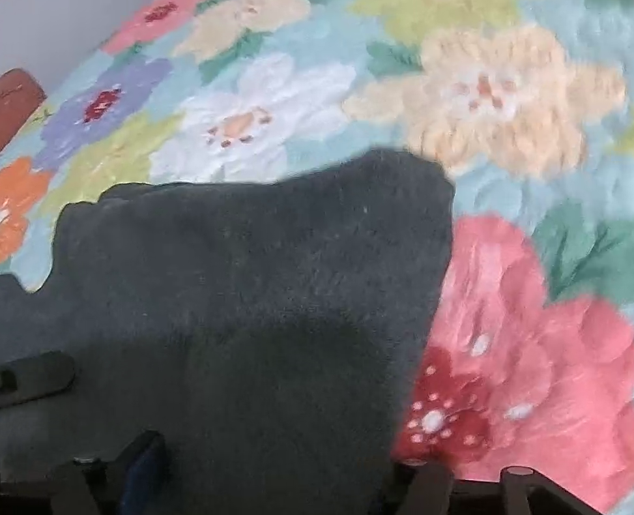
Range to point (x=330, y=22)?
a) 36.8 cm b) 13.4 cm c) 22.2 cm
a
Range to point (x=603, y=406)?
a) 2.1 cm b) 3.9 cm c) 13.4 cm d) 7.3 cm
c
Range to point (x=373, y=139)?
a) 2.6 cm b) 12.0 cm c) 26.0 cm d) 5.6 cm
c
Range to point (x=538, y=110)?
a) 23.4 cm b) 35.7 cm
a
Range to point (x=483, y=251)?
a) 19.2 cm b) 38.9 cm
a
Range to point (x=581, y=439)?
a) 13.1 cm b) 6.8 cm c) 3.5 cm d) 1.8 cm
a
